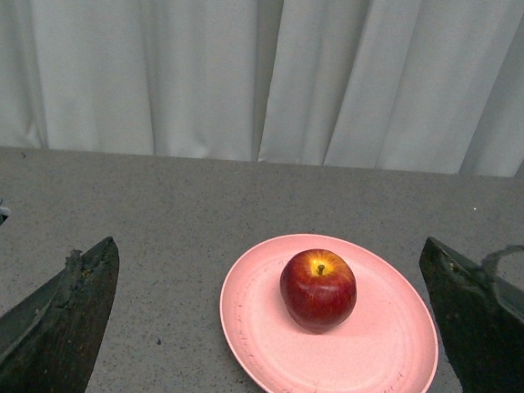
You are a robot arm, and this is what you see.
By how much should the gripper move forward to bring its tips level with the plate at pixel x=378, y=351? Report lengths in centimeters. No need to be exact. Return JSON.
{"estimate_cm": 16}
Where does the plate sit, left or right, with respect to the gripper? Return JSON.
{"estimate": "right"}
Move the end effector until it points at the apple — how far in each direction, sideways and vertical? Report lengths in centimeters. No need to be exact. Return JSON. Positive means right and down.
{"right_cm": 8, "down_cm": 20}
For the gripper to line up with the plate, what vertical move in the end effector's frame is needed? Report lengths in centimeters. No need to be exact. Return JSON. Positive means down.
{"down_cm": 27}
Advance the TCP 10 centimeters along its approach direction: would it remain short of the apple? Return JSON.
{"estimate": true}
